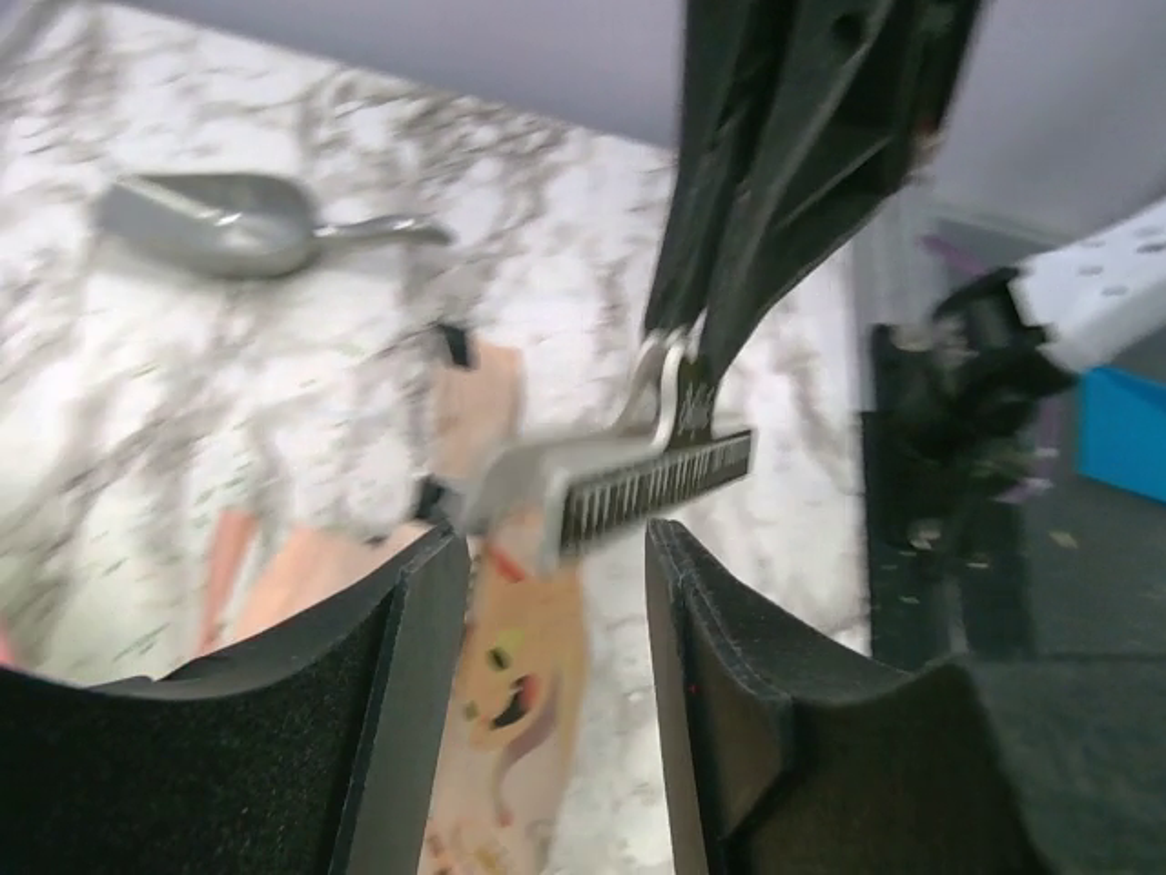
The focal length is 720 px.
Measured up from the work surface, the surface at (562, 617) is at 8.7cm.
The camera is 43.1cm above the work surface.
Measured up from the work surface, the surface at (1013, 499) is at 0.0cm.
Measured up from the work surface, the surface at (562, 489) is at 31.3cm.
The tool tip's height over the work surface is 29.2cm.
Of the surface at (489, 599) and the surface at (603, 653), the surface at (489, 599) is higher.
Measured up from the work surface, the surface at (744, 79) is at 33.5cm.
